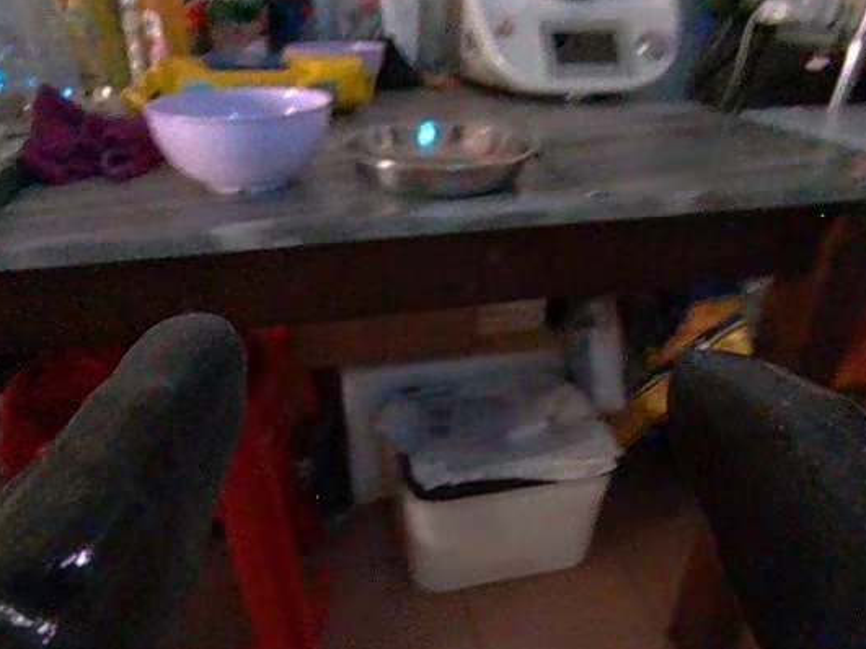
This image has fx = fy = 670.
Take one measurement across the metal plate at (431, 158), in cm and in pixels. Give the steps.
Real size: about 12.8 cm
Edge pixels: (354, 156), (523, 162)
Size in the image = sqrt((523 - 354)^2 + (162 - 156)^2) = 169 px
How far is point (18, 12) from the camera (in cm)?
91.9
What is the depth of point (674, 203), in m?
0.516
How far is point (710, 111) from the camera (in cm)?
80.5
